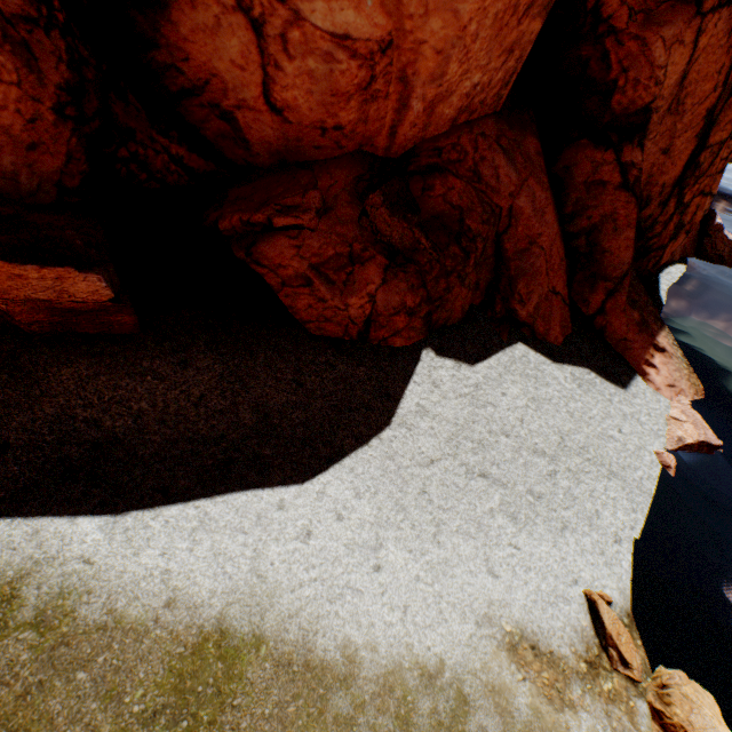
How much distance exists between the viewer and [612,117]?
14.1 m

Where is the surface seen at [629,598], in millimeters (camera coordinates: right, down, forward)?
(6460, 5704, 8969)

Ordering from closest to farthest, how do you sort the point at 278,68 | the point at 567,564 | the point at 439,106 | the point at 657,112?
1. the point at 567,564
2. the point at 278,68
3. the point at 439,106
4. the point at 657,112

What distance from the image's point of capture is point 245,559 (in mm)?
6656

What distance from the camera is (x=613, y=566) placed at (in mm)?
9297

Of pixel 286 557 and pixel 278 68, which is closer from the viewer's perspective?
pixel 286 557

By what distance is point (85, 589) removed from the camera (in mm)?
5965

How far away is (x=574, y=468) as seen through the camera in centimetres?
1052

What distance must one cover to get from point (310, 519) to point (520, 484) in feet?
18.1

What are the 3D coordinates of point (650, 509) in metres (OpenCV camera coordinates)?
(8.55, 4.32, 11.02)

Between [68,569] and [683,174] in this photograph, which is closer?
[68,569]

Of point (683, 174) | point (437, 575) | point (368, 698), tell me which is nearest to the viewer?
point (368, 698)

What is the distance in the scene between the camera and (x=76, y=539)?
632 centimetres

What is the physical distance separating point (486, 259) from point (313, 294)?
607 centimetres

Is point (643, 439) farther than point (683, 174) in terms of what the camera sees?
No

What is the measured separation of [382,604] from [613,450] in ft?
30.3

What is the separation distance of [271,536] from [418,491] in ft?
11.0

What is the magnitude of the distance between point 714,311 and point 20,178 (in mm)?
32600

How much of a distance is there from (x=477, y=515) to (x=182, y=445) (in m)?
6.78

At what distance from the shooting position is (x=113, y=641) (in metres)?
5.63

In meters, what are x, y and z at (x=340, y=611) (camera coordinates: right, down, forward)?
(-0.46, 4.35, 6.48)

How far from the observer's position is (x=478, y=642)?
6.85 metres

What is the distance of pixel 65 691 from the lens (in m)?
5.22
